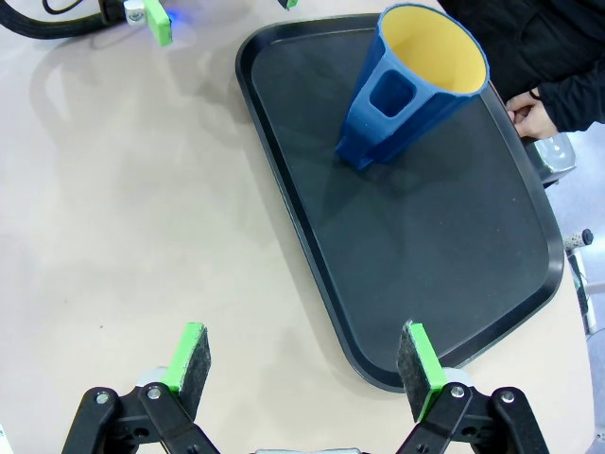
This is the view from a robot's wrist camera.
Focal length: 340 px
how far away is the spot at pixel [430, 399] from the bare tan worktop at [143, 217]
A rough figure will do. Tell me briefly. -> Around 0.23 metres, point to point.
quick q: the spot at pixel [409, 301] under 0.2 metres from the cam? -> no
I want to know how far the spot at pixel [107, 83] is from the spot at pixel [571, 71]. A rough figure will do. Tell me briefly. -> Somewhere around 0.57 metres.
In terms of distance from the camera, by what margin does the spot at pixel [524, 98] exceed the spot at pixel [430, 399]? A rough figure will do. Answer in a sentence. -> The spot at pixel [524, 98] is 0.32 metres farther back.
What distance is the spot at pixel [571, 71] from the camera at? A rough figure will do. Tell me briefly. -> 0.33 metres from the camera.
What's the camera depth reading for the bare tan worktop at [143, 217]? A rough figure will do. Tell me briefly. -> 0.24 metres.
